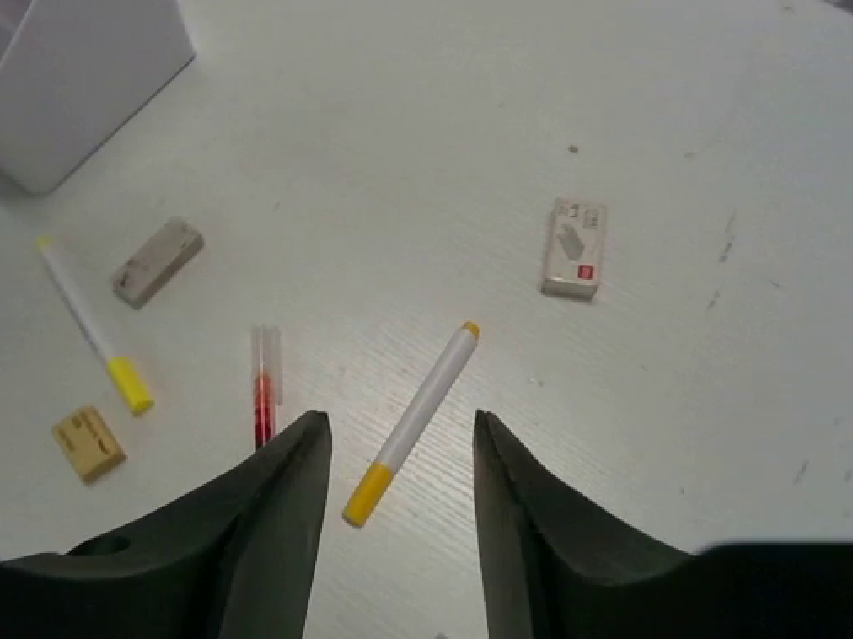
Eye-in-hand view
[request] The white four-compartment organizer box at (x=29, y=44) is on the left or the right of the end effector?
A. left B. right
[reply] A.
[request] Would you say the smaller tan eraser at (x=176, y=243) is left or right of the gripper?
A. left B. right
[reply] A.
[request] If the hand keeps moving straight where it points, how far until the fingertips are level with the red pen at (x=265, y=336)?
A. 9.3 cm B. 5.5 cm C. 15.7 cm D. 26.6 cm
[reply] C.
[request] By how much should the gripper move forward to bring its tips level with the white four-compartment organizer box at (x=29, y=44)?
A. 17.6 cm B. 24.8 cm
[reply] B.
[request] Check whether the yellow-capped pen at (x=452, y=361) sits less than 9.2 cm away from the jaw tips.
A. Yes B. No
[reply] B.
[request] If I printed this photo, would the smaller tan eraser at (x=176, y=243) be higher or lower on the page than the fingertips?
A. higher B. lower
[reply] A.
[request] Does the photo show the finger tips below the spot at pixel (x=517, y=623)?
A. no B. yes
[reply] A.
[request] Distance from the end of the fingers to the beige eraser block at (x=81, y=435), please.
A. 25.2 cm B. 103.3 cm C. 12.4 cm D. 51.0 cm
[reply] A.
